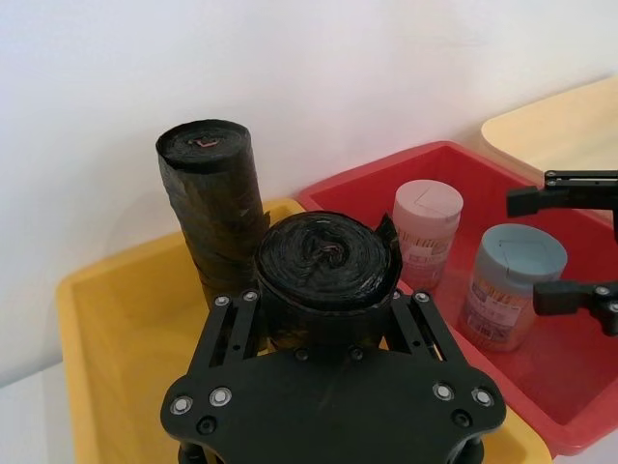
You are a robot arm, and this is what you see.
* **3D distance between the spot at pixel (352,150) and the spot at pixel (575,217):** 185 mm
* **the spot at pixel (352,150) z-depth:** 340 mm
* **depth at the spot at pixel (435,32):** 316 mm
